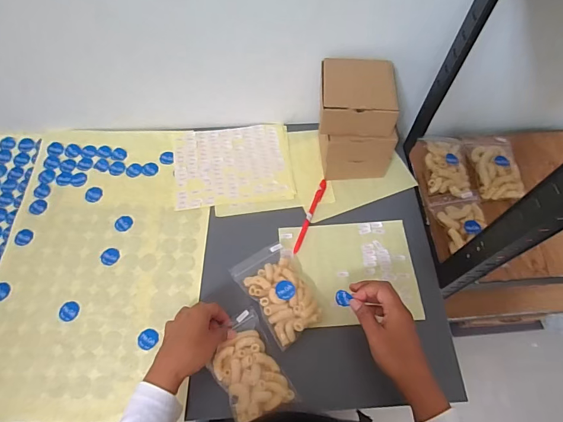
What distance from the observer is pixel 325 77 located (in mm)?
570

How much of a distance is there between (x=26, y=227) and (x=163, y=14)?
17.34 inches

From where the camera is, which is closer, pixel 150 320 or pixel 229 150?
pixel 150 320

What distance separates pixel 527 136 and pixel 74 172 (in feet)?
2.877

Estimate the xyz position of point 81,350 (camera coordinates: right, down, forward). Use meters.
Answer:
(-0.281, 0.196, 0.515)

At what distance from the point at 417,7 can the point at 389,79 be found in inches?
4.49

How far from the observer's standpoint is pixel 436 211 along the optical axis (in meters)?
0.633

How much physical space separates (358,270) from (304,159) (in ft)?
0.722

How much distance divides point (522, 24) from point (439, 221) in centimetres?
31.0

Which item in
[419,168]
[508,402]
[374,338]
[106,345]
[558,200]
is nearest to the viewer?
[558,200]

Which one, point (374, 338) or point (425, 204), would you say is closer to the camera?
point (374, 338)

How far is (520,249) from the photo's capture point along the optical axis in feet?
1.474

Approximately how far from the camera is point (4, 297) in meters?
0.551

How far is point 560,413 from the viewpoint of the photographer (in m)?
1.415

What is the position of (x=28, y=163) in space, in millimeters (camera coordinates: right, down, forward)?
(-452, -85, 655)

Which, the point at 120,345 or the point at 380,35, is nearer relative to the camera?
the point at 120,345

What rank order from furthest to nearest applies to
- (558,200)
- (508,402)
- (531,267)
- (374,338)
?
1. (508,402)
2. (531,267)
3. (374,338)
4. (558,200)

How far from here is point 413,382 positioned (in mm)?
414

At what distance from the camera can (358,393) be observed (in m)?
0.552

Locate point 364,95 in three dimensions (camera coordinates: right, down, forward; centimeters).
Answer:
(13.4, -18.6, 59.0)

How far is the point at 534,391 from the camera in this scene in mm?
1505

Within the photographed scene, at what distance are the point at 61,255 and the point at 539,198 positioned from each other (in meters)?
0.650

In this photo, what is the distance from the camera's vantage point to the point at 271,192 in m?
0.637
